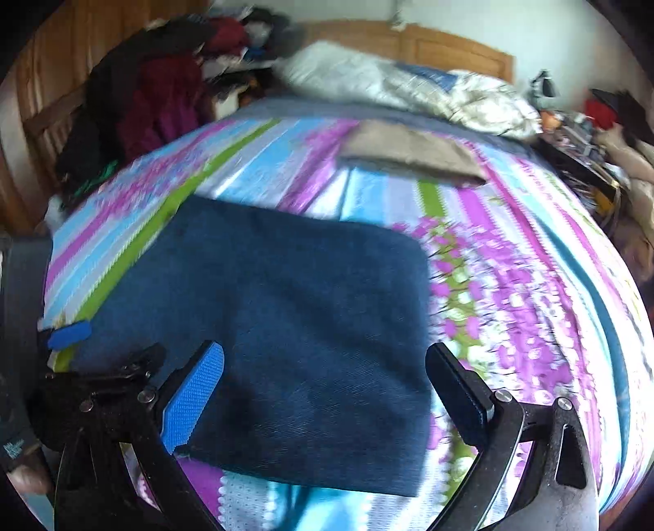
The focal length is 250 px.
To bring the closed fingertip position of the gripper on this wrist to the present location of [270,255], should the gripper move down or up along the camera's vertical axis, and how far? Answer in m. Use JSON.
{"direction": "up", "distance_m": 0.052}

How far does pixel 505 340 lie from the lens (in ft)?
0.726

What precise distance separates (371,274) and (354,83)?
119.5 cm

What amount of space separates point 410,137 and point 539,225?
389mm

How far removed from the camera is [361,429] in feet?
0.468

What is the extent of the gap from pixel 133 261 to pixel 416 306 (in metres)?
0.368

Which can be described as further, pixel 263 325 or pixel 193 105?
pixel 193 105

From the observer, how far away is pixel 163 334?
0.181m

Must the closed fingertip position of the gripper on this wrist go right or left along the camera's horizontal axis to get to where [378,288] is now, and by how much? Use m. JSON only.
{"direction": "right", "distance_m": 0.045}

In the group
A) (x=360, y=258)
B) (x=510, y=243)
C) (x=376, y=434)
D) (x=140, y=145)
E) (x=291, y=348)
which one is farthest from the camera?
(x=140, y=145)

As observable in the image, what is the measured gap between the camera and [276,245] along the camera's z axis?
25.3 cm

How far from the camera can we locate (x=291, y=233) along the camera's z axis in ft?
0.865

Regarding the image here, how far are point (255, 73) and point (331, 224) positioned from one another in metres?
1.451

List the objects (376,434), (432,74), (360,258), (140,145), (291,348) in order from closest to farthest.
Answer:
(376,434), (291,348), (360,258), (140,145), (432,74)

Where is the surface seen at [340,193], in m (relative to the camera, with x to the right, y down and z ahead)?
(0.022, -0.132, 0.410)

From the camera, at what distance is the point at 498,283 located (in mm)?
278

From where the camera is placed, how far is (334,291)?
8.61 inches

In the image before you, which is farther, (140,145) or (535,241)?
(140,145)

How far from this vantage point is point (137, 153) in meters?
0.709

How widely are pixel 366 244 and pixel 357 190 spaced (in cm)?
20.3

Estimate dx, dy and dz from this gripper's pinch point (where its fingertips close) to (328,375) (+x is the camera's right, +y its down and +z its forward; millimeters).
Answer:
(0, 39, 40)

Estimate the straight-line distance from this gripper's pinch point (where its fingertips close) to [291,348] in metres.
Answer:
0.064

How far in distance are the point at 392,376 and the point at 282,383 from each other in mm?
81

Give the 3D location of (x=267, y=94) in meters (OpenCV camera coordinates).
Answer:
(-0.355, -1.049, 1.180)

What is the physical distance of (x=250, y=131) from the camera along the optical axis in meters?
0.686

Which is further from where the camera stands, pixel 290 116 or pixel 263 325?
pixel 290 116

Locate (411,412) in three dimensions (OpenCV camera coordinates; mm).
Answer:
(61, 102, 153)
